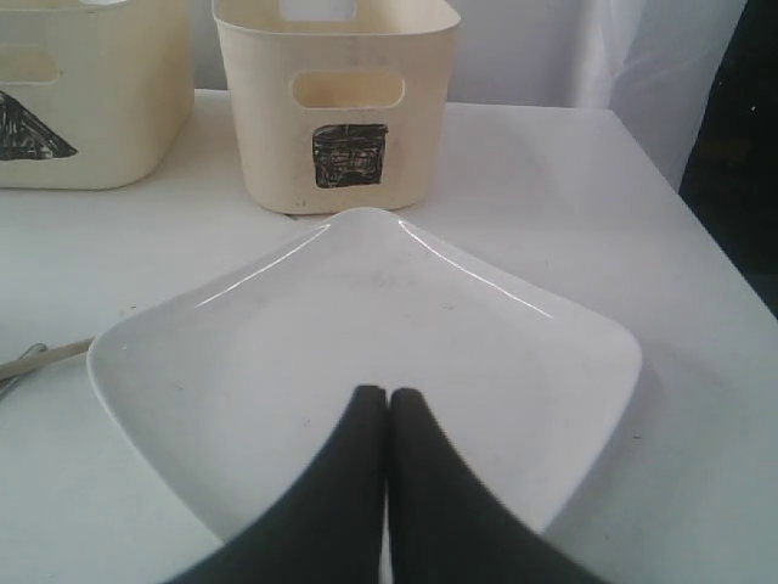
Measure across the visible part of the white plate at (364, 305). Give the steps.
Physical size ≈ 31.4 cm
Edge pixels: (92, 380), (641, 365)
Size in the image = √((641 − 92)² + (380 − 365)²) = 549 px
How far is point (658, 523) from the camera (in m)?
0.289
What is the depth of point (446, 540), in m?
0.067
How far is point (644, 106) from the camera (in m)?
0.858
